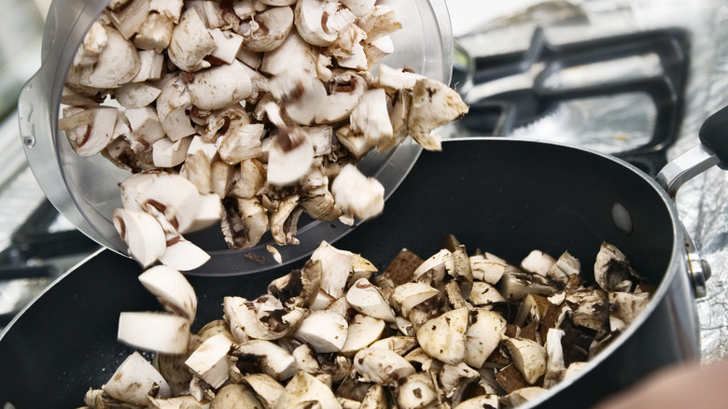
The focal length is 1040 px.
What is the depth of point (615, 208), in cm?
46.4
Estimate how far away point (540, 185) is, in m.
0.49
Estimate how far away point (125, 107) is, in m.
0.45
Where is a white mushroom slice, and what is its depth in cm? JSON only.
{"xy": [154, 331], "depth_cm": 42.5}
